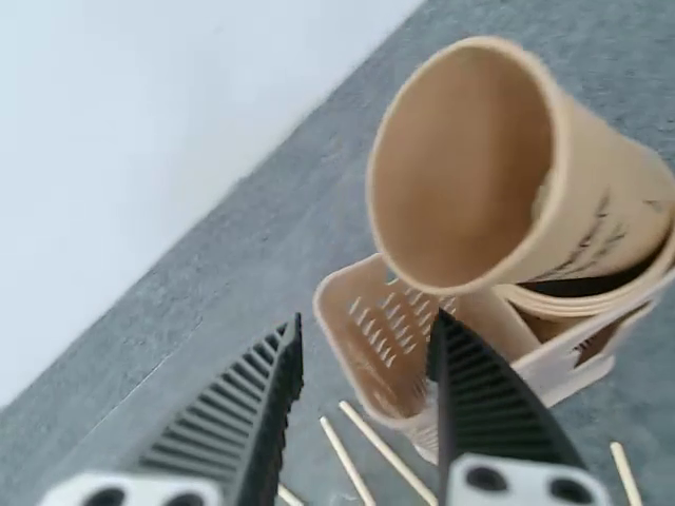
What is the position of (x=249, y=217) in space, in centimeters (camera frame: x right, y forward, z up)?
(-8.4, 46.8, 3.6)

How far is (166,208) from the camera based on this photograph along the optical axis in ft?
1.52

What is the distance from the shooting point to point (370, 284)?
237mm

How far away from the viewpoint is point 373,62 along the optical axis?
537 mm

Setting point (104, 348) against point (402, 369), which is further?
point (104, 348)

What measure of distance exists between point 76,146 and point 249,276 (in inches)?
6.85

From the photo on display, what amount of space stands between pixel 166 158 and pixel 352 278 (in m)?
0.29

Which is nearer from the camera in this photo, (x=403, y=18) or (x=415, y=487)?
(x=415, y=487)

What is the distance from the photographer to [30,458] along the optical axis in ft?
1.32

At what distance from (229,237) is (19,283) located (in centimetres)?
17.9

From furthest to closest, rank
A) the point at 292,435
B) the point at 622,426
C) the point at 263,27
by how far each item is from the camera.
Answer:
the point at 263,27 > the point at 292,435 > the point at 622,426

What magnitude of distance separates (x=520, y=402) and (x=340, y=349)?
122 millimetres

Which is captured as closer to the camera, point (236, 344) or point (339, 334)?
point (339, 334)

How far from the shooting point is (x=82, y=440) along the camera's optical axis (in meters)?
0.40

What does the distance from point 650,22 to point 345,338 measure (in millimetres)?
439

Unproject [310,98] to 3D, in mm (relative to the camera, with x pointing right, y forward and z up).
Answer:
(-27, 521, 170)

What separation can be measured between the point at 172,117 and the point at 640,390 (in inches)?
16.32

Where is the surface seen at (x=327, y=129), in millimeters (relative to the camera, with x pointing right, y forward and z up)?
(-8, 502, 132)

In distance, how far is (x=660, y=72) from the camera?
0.41 m

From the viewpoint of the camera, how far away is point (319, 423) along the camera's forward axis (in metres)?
0.34

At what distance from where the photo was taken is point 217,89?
442mm

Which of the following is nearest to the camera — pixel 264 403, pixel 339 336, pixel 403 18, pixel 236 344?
pixel 264 403

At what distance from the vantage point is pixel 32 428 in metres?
0.42
